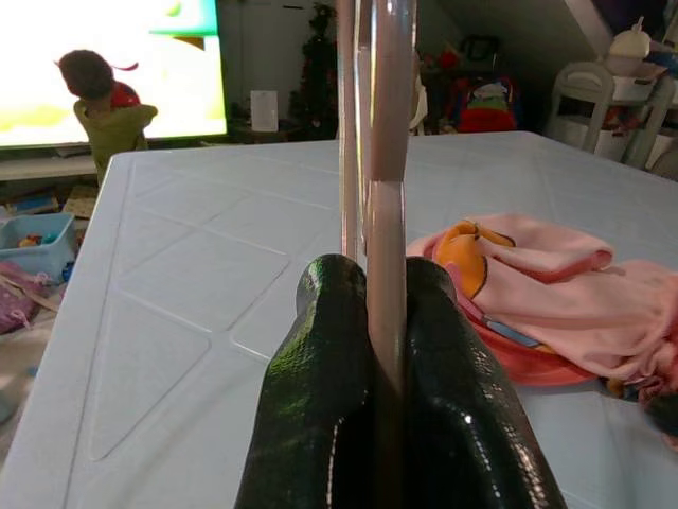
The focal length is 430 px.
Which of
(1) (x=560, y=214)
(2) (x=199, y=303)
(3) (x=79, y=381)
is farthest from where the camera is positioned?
(1) (x=560, y=214)

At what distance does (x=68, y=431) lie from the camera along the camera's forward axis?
20.5 cm

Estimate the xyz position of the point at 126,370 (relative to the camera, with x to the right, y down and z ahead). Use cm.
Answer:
(-12.2, 6.6, 24.1)

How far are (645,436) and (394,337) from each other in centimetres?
21.7

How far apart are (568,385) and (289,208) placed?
0.314 meters

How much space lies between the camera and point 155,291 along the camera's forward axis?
0.312 m

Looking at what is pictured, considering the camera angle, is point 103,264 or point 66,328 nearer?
point 66,328

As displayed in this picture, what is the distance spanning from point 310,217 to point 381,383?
0.388m

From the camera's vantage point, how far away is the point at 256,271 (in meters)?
0.345

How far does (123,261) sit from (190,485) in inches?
8.56

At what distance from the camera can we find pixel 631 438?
21.2 cm

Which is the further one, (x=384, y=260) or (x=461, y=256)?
(x=461, y=256)

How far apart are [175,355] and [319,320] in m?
0.214

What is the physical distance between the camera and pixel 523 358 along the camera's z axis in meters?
0.254

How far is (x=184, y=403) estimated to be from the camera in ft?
0.732

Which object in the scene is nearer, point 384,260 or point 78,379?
point 384,260

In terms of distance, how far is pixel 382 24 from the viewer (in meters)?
0.066

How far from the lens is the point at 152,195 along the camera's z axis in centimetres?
47.6

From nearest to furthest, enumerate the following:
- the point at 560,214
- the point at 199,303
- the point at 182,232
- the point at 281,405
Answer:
the point at 281,405 → the point at 199,303 → the point at 182,232 → the point at 560,214

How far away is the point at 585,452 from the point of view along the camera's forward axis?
0.669 feet

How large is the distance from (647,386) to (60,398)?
0.312 meters

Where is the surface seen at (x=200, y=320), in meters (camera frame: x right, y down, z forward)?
(-0.095, 0.044, 0.284)

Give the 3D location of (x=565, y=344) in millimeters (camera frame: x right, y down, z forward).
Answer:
(127, 52, 248)
